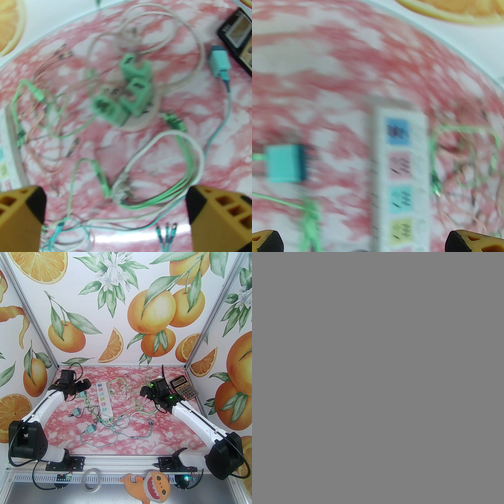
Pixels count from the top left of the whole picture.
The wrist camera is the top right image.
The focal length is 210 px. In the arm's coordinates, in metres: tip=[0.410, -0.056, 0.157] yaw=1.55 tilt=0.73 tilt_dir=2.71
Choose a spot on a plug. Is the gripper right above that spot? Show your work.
Plug: pixel (285, 164)
Spot straight below the gripper: (310, 205)
Offset right in the picture: about -0.029 m
Offset up in the picture: about 0.043 m
Picture right, in the arm's axes = (cos(yaw), sin(yaw)) = (cos(1.55), sin(1.55)) = (0.021, 1.000)
Picture up, in the arm's axes = (-sin(yaw), cos(yaw)) = (-1.000, 0.021)
Move = offset right * picture right + offset up * picture up = -0.029 * (0.021, 1.000) + 0.043 * (-1.000, 0.021) = (-0.044, -0.028) m
New position = tip + move = (0.410, -0.056) + (-0.044, -0.028) = (0.366, -0.084) m
Length of the move = sqrt((-0.044)^2 + (-0.028)^2) = 0.052 m
Lined up (within 0.02 m)? 0.052 >= 0.02, so no
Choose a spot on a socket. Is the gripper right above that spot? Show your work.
Socket: pixel (400, 199)
Spot straight below the gripper: (310, 205)
Offset right in the picture: about 0.107 m
Offset up in the picture: about 0.004 m
Picture right, in the arm's axes = (cos(yaw), sin(yaw)) = (cos(1.55), sin(1.55)) = (0.021, 1.000)
Picture up, in the arm's axes = (-sin(yaw), cos(yaw)) = (-1.000, 0.021)
Move = offset right * picture right + offset up * picture up = 0.107 * (0.021, 1.000) + 0.004 * (-1.000, 0.021) = (-0.002, 0.107) m
New position = tip + move = (0.410, -0.056) + (-0.002, 0.107) = (0.408, 0.051) m
Length of the move = sqrt((-0.002)^2 + 0.107^2) = 0.107 m
Lined up (within 0.02 m)? 0.107 >= 0.02, so no
